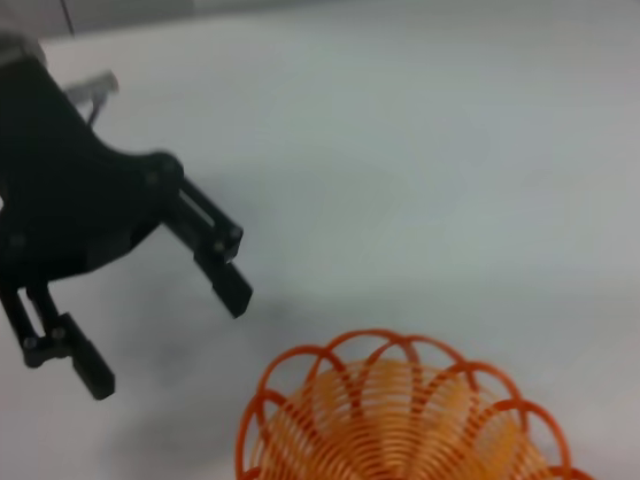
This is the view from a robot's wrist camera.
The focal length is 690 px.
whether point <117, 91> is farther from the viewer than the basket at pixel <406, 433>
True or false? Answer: True.
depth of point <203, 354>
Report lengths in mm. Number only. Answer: 351
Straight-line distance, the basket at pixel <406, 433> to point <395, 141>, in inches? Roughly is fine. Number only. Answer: 10
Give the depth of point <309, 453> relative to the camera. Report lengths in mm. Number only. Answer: 279
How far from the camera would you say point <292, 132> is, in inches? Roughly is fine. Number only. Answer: 20
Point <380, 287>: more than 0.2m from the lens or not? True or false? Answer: True.
